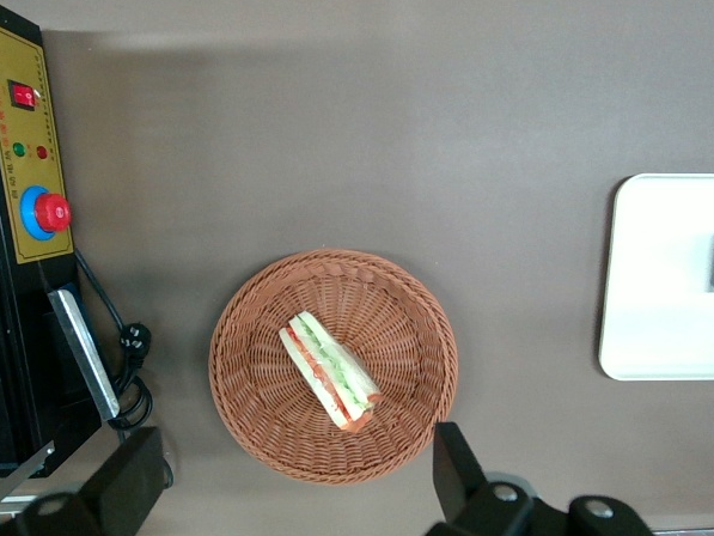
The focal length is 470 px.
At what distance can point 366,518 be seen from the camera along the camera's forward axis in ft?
2.098

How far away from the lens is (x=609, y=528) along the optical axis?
0.300 feet

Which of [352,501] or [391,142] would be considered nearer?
[391,142]

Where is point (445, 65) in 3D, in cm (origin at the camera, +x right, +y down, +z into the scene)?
(10.3, -23.5, 54.0)

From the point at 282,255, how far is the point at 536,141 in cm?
33.6

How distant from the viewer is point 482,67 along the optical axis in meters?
0.541

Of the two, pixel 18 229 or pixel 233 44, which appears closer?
pixel 18 229

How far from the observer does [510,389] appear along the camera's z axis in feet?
2.002

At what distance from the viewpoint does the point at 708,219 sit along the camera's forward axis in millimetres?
574

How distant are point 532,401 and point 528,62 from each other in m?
0.425

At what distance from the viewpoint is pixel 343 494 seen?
632mm

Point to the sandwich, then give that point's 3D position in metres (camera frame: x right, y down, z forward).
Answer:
[331,370], at (-0.027, 0.111, 0.503)

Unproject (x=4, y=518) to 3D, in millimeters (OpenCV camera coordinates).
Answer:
(-463, 329, 604)

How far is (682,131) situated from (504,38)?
0.244 meters

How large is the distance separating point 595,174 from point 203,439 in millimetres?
605

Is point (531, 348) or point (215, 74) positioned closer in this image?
point (215, 74)

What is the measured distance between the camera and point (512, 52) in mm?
539

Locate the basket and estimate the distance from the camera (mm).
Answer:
[249,400], 575 mm

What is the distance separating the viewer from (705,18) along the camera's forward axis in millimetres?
536
